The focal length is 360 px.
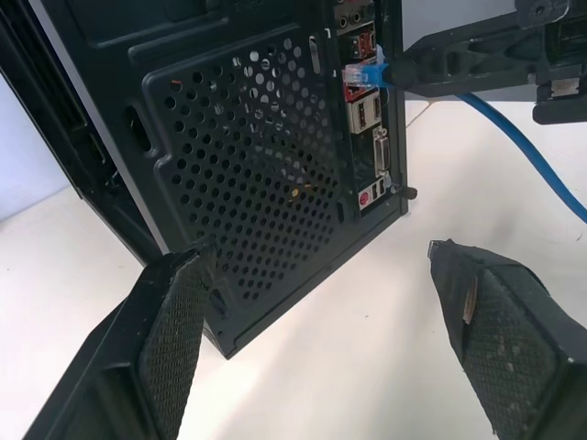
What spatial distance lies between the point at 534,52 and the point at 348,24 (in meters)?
0.100

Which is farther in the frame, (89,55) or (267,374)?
(267,374)

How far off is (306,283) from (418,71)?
0.487 ft

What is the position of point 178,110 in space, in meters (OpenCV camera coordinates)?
(-0.049, -0.048, 0.154)

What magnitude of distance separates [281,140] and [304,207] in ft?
0.155

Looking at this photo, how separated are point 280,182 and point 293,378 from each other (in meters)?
0.113

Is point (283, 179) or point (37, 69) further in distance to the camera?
point (37, 69)

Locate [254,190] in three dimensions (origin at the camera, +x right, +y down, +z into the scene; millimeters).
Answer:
(-21, -17, 197)

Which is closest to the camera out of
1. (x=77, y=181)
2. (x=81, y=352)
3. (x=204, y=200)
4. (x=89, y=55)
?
(x=81, y=352)

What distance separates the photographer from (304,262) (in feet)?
0.789

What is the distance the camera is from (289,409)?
0.194 m

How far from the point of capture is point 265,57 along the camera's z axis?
17.3 centimetres

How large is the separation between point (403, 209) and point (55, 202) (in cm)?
44.8

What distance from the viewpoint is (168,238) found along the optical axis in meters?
0.171

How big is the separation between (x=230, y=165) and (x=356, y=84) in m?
0.091

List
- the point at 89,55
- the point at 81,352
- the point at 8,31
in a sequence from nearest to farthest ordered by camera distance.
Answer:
the point at 81,352 < the point at 89,55 < the point at 8,31

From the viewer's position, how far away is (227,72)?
0.535 feet

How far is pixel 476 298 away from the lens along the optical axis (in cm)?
7.7

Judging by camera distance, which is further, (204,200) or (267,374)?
(267,374)

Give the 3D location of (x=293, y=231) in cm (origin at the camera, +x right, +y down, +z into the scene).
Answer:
(0.0, 0.6, 22.5)

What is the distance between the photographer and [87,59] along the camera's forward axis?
5.05 inches

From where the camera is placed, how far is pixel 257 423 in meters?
0.191

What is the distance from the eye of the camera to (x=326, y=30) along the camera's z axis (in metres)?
0.191
